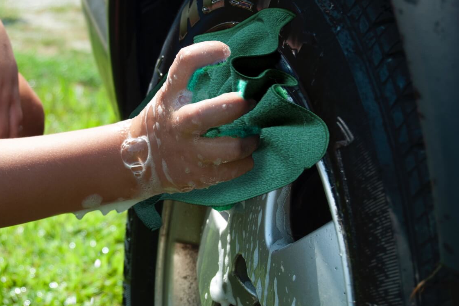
need distance the wheel rim at (251,262) to the green microfiber towel at (266,119)
Roughly is fine.
Approx. 22 cm
How far is the green microfiber towel at (266,119) from me, looking through this camera? Roughly is fine.
Approx. 107 cm
Estimate the true distance between the spot at (255,23) and the spot at (305,46). Roughly is fine.
Approx. 8 cm
Distance, the spot at (306,209) to the spot at (206,130)? Roughly is fine.
Approx. 23 cm
Camera distance of the wheel rim at (251,262)? Roughly is fine.
Approx. 121 cm
Guess how far the spot at (206,130) is from the lens. Roughly is fine.
Approx. 108 cm
depth of the spot at (305,46)
Roughly is fine.
Approx. 107 cm
Find the depth of the spot at (306,209). Roughly is fine.
Approx. 124 cm
